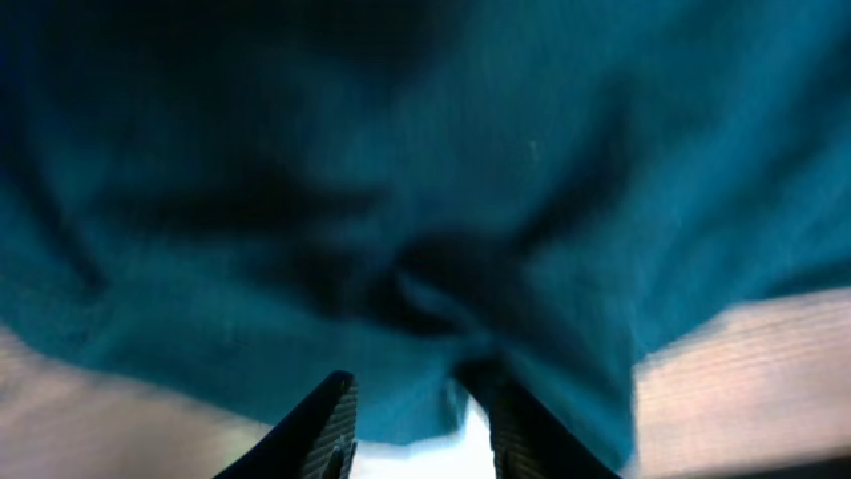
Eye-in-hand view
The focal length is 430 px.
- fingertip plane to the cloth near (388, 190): 0.021 metres
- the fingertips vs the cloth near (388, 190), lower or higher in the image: lower
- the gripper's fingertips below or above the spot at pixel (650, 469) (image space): above
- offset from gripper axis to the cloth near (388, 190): left by 0.008 metres and up by 0.039 metres
